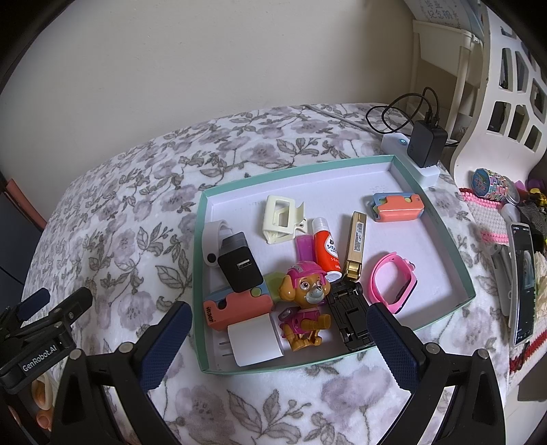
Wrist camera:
Which way, left or right, should the view swing so the shot moves off the black charger cube seen at (x=426, y=144) and onto the toy dog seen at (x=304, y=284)?
Answer: Left.
To crop away whatever lies beyond the toy dog, on the side opposite the pink wristband, which edge of the image would you trim, right or left?
Answer: Left.
